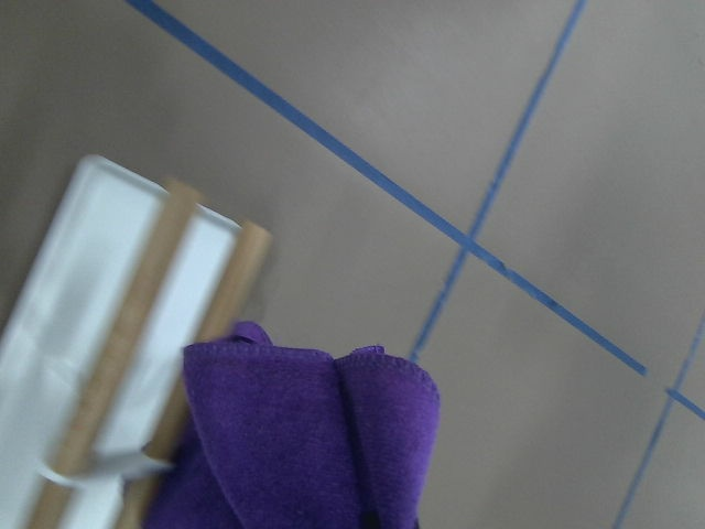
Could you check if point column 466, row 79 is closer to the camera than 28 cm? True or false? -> false
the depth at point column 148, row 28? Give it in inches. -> 12.1 in
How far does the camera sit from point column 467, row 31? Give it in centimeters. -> 41.5 cm
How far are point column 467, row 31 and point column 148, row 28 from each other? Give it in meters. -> 0.246 m
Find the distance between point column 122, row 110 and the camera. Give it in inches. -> 12.2 in
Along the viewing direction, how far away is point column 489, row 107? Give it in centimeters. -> 43.8 cm
